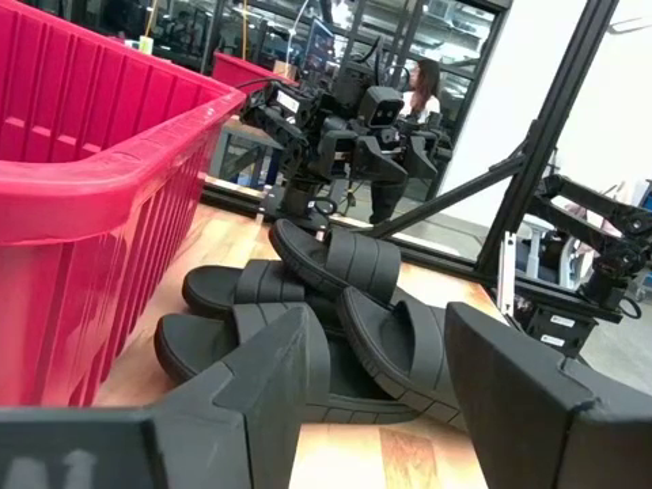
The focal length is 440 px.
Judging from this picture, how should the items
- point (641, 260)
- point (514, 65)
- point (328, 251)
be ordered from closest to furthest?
point (328, 251) → point (641, 260) → point (514, 65)

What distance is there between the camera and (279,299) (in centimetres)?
42.2

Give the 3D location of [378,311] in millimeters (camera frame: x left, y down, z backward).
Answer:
(-49, 62, -406)

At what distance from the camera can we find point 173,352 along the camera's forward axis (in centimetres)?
32.6

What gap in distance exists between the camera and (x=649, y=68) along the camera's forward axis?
13.832 feet

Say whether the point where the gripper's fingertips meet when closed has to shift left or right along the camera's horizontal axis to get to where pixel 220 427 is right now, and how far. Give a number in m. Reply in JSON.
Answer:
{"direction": "left", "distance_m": 0.026}

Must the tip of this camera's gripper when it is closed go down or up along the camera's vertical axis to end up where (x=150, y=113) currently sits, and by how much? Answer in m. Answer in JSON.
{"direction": "up", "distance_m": 0.197}

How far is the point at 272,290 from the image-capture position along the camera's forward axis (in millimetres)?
427

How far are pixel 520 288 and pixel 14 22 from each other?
34.36 inches

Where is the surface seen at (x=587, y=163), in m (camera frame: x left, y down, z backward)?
(-2.753, -0.850, -4.512)

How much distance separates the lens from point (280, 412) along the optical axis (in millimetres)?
75

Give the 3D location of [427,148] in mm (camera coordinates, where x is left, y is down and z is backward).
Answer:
(-146, -138, -632)

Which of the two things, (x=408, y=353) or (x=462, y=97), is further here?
(x=462, y=97)

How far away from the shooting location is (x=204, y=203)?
0.782m

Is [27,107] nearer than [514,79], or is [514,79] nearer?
[27,107]

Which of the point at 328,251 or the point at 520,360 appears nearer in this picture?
the point at 520,360

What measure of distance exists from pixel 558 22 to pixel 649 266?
15.109 ft

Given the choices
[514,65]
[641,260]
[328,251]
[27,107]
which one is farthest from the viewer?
[514,65]

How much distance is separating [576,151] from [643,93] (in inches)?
31.84

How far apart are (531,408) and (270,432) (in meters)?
0.041

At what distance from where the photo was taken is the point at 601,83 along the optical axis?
170.70 inches

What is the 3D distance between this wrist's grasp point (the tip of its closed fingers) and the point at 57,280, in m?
0.117

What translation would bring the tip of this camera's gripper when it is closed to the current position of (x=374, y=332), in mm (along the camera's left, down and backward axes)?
(-28, 55, -266)

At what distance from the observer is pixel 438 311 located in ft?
1.368

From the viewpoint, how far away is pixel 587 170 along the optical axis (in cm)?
452.2

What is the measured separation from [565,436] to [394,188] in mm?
564

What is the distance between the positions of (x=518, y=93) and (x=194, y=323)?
4.971 m
